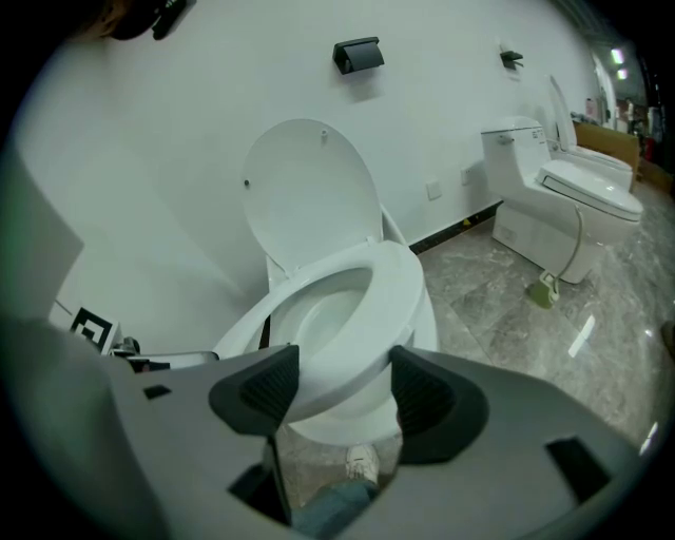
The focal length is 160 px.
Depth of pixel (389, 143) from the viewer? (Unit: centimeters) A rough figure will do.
59 centimeters
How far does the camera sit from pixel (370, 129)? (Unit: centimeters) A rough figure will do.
54 centimeters
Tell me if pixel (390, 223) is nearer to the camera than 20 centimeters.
No
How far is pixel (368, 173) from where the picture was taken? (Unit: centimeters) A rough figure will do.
34 centimeters
